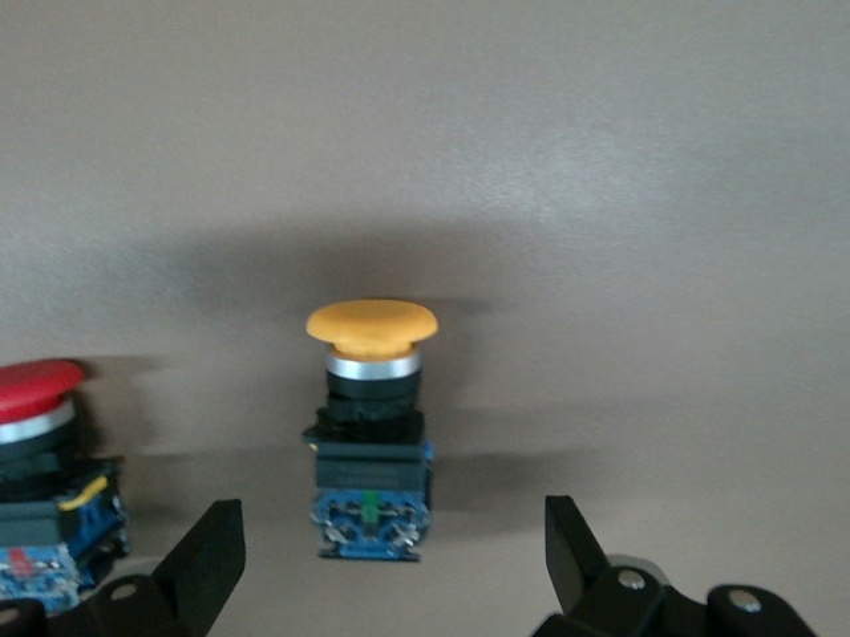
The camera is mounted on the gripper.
### When listing objects in order starting from the image's right edge, does the white lip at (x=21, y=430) come after or before the gripper?
after

### Suppose the picture is mirrored left-to-right. Is the yellow button at (x=369, y=328) then to the right or left of the red-capped button at (x=33, y=385)?
left

### Suppose a light puff of air blows the white lip slightly toward the camera's left. Do the white lip and the yellow button at (x=369, y=328) end up closer together or further apart?
further apart

### In a y-up frame laid over the photo, is the y component of the offset vector from the yellow button at (x=369, y=328) toward the white lip positive or negative?
negative

### If the image is revealed gradually from the bottom up, which of the white lip or the yellow button at (x=369, y=328) appears last?
the yellow button

